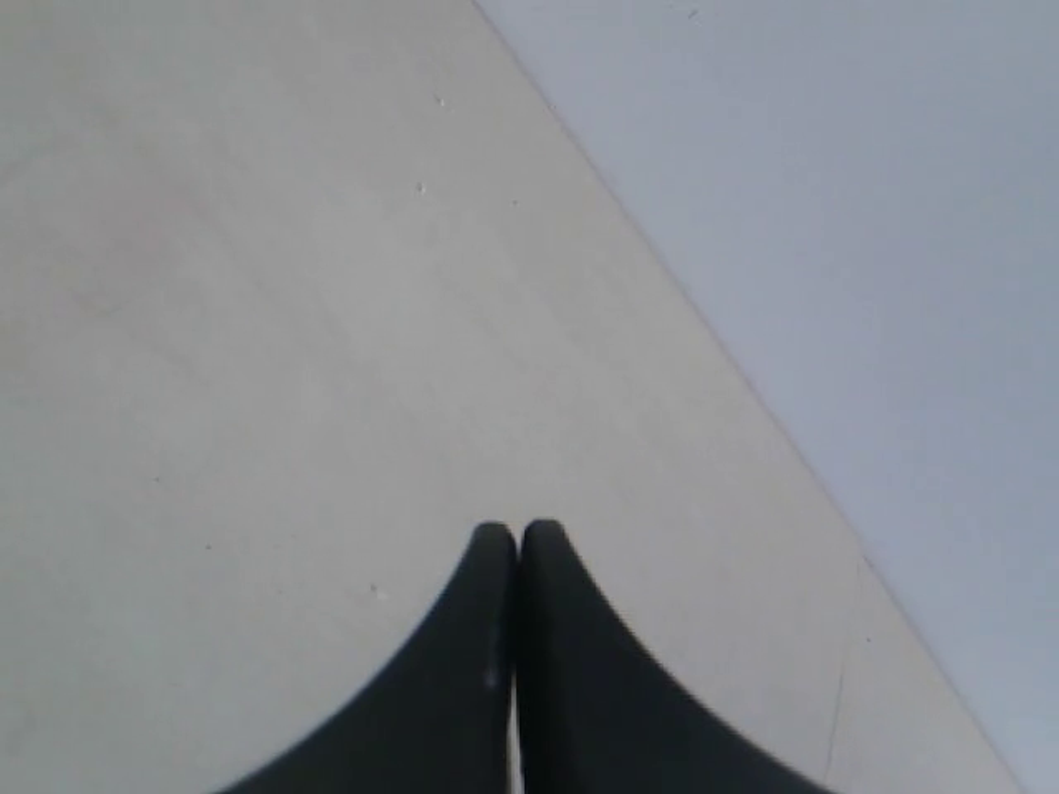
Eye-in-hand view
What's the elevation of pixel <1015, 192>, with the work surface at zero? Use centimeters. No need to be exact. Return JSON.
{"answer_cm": 19}
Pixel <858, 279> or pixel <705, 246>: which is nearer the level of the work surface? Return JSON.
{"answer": "pixel <705, 246>"}
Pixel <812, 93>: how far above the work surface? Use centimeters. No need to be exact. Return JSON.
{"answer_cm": 14}
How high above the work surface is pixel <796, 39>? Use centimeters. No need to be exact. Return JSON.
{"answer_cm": 14}
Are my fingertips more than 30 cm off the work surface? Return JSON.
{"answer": false}
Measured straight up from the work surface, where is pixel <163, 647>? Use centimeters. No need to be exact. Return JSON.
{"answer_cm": 0}
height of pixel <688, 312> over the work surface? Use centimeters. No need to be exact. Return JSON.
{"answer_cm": 0}
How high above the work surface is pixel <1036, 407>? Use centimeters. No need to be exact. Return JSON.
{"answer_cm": 15}
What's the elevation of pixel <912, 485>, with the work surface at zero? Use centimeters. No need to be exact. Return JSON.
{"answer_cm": 6}
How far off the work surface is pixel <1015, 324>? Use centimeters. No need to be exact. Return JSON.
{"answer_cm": 16}
